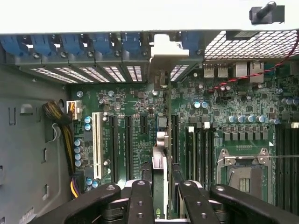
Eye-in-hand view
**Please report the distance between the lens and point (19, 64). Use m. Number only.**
0.138

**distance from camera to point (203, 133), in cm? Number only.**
24.2

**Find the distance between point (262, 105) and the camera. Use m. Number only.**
0.250

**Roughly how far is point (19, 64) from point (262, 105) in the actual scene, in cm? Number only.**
27.8

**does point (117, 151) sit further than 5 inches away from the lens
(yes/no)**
yes

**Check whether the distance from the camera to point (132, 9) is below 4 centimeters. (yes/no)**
no

